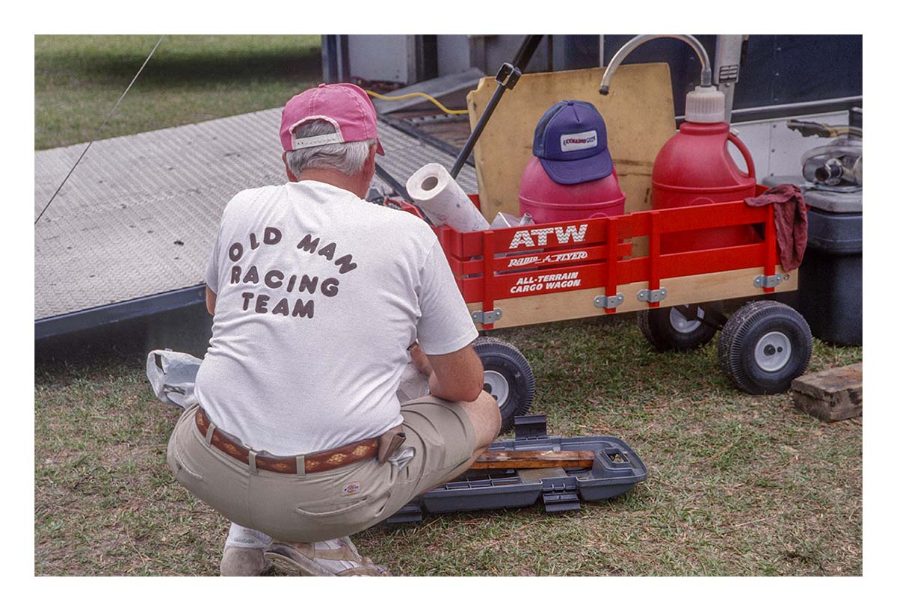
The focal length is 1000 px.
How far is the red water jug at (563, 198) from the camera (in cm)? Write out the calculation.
Opposite edges: (519, 187), (624, 207)
True size ≈ 39.9 cm
Size in pixels = sqrt((624 - 519)^2 + (207 - 187)^2) = 107 px
Distance = focal length * true size / size in pixels = 1000 * 39.9 / 107 = 372.9 cm
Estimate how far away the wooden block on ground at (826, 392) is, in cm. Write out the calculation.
Opposite edges: (791, 392), (862, 392)
True size ≈ 26.5 cm
Size in pixels = 862 - 791 = 71 px
Distance = focal length * true size / size in pixels = 1000 * 26.5 / 71 = 373.2 cm
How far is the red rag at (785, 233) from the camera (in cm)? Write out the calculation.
Opposite edges: (758, 194), (798, 267)
True size ≈ 31.7 cm
Size in pixels = sqrt((798 - 758)^2 + (267 - 194)^2) = 83 px
Distance = focal length * true size / size in pixels = 1000 * 31.7 / 83 = 381.9 cm
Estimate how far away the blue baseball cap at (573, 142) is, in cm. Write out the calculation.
Opposite edges: (573, 100), (573, 185)
True size ≈ 31.0 cm
Size in pixels = 185 - 100 = 85 px
Distance = focal length * true size / size in pixels = 1000 * 31.0 / 85 = 364.7 cm
